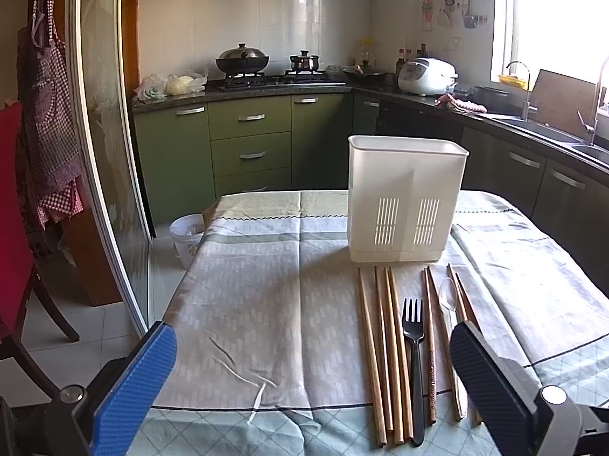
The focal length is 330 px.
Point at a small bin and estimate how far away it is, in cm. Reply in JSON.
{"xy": [403, 183], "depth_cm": 37.4}
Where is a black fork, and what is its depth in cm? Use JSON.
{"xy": [412, 312], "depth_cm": 35.1}
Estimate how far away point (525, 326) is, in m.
0.316
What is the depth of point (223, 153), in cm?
173.8
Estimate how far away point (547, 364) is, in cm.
26.6
